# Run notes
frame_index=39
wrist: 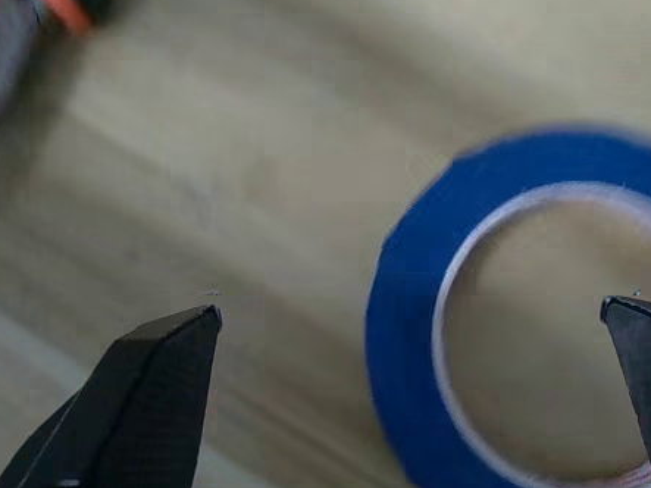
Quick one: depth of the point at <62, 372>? Depth: 15.4 cm.
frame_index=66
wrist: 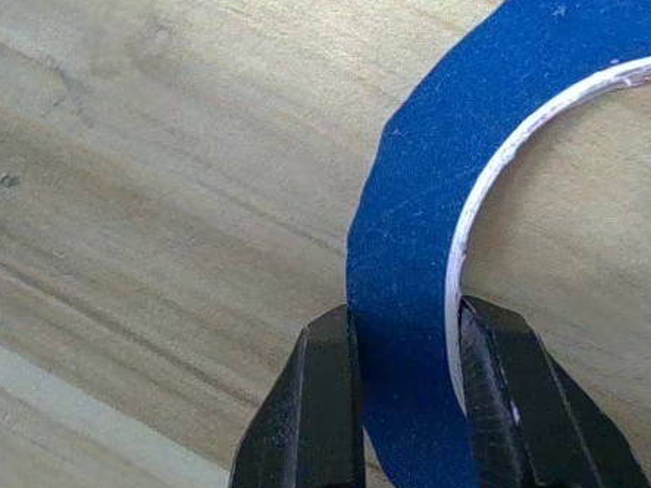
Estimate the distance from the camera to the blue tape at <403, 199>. Its depth is about 9.7 cm.
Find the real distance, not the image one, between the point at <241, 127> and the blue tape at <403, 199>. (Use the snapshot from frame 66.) Looks like 3.7 cm.
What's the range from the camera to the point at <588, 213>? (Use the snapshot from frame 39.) Somewhere near 14.0 cm.
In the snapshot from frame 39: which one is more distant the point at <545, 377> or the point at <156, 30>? My answer is the point at <156, 30>.
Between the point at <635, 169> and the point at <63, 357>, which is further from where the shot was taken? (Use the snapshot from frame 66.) The point at <63, 357>, I'd say.
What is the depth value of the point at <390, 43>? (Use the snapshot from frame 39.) 15.5 cm, roughly.
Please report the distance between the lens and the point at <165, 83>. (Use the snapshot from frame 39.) 15.9 cm or so.
